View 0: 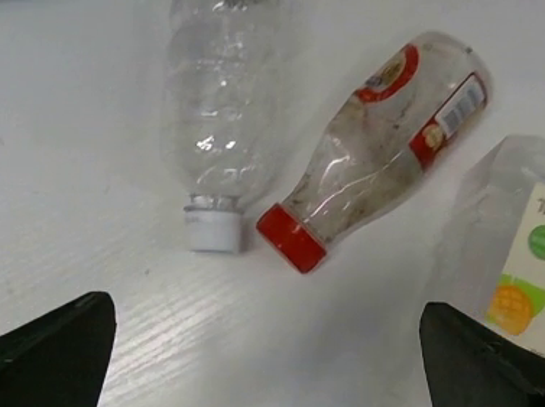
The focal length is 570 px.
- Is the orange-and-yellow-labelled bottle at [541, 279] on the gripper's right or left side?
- Right.
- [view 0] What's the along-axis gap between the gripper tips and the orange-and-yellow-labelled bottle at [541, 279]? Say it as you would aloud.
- Seventy millimetres.
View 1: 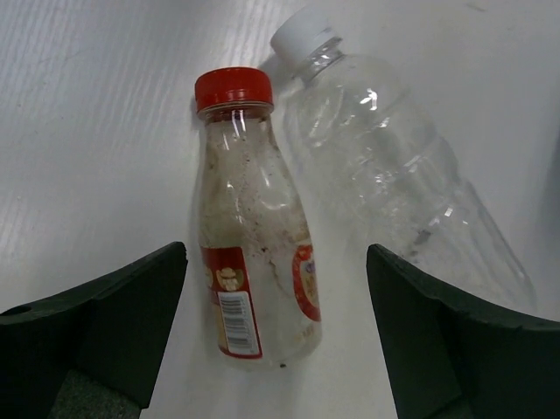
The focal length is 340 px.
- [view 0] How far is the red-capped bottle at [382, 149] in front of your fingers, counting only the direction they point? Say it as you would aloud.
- One hundred forty-nine millimetres.
